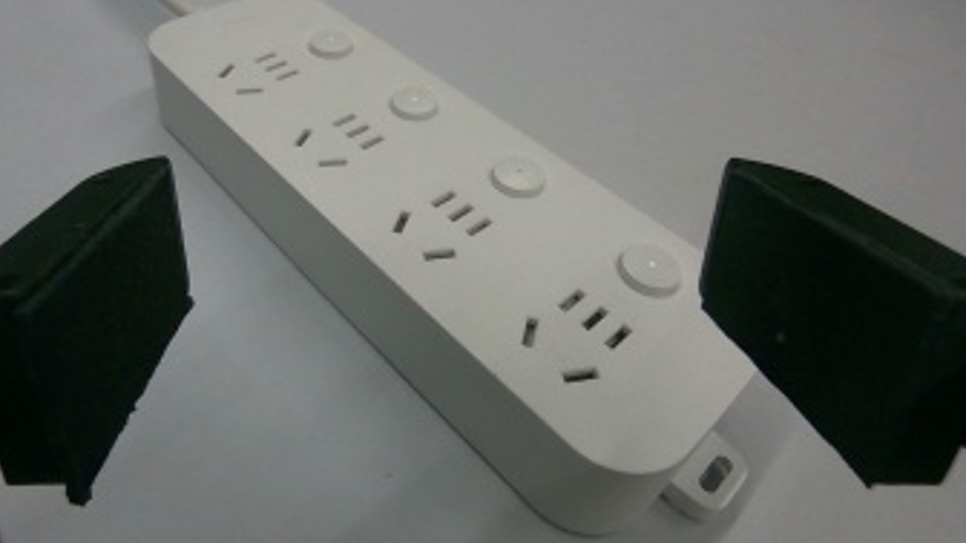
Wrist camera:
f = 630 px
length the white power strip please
about 21.6 centimeters
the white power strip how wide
about 7.4 centimeters
